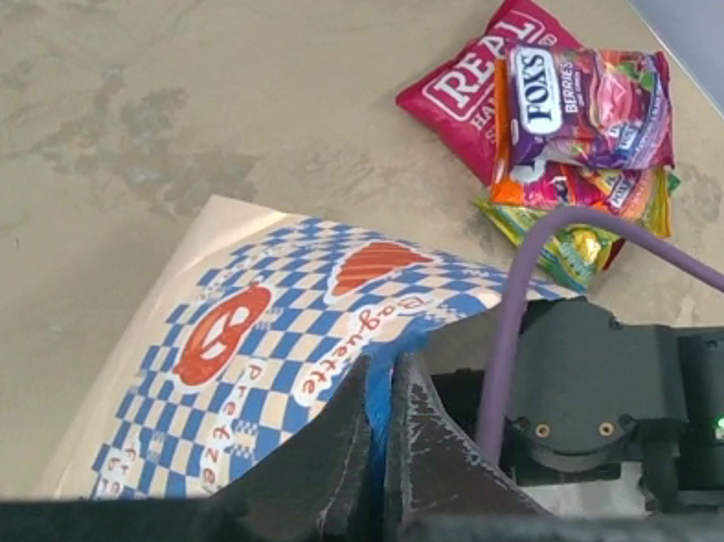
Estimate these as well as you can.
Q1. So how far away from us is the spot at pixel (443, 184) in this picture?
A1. Maybe 652 mm.

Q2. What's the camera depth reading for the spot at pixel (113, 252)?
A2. Somewhere near 570 mm.

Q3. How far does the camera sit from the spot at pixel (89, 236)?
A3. Close to 570 mm.

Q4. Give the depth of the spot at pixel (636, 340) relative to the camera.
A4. 251 mm or so.

